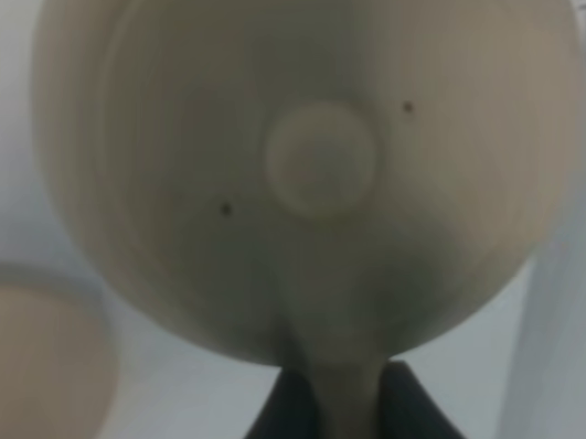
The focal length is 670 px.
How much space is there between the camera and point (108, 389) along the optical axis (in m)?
0.266

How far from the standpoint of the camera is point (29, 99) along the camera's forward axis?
0.192 m

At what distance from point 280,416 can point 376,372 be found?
0.021m

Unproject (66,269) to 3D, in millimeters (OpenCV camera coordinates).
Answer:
(-76, 17, 230)

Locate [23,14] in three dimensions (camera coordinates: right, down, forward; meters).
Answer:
(-0.072, -0.055, 0.185)

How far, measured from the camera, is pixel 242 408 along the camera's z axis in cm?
32.4

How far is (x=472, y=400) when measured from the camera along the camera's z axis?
1.509 feet

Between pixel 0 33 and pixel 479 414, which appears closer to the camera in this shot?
pixel 0 33

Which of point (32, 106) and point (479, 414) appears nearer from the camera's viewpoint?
point (32, 106)

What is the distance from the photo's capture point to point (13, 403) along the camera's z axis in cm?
24.2

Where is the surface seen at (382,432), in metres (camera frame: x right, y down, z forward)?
(0.014, 0.032, 0.102)

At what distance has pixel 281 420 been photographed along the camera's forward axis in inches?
3.75

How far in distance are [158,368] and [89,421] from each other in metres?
0.032

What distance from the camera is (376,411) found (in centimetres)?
10.4

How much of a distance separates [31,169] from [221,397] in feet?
0.494

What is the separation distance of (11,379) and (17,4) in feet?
0.417

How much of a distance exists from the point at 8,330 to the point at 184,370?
0.083 m

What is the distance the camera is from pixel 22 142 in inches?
7.91

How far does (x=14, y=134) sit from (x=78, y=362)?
93 mm

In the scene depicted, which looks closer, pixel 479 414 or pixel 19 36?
pixel 19 36

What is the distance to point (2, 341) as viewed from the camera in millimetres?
228
